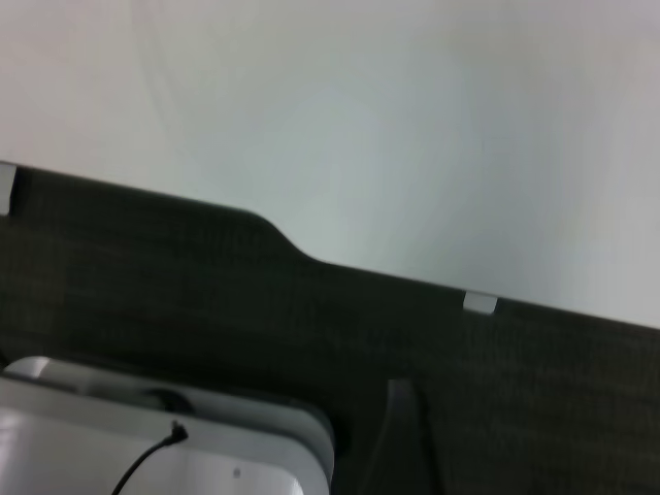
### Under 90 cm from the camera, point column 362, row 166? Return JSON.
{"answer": true}

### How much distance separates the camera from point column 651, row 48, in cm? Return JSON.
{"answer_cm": 43.8}

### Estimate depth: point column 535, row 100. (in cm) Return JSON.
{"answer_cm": 43.9}

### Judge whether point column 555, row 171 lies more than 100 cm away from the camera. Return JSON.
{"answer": false}

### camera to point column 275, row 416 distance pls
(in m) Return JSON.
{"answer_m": 0.961}

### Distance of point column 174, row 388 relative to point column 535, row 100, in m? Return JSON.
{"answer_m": 0.725}

